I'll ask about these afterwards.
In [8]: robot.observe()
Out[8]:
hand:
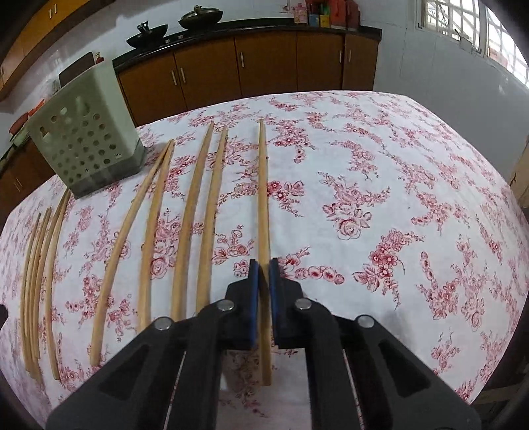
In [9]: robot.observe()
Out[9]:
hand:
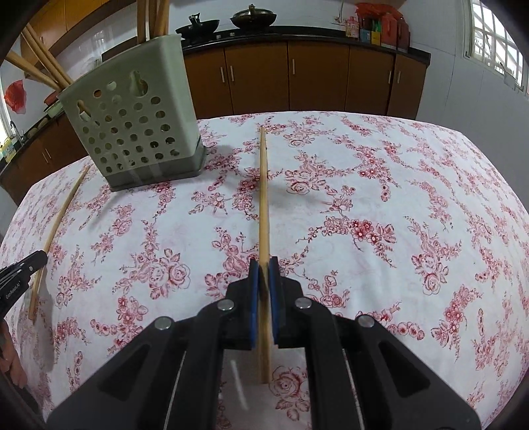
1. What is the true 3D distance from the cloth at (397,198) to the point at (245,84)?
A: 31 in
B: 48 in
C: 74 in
B
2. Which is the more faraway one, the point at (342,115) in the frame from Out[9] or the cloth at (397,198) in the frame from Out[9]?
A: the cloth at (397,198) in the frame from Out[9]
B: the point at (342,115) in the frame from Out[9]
B
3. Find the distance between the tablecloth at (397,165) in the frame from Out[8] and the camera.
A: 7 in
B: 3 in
A
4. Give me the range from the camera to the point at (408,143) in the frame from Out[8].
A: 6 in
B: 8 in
B
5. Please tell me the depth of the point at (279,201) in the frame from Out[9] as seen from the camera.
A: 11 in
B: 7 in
B
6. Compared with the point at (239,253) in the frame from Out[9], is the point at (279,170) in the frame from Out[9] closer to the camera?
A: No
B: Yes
A
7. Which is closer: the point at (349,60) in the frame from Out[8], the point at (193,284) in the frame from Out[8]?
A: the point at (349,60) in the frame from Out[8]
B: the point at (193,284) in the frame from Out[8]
B
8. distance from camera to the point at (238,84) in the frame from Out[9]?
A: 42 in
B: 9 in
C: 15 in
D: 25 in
A
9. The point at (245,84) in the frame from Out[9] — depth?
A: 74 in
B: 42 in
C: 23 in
B
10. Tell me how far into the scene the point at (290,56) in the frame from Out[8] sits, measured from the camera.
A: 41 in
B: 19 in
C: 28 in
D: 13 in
A
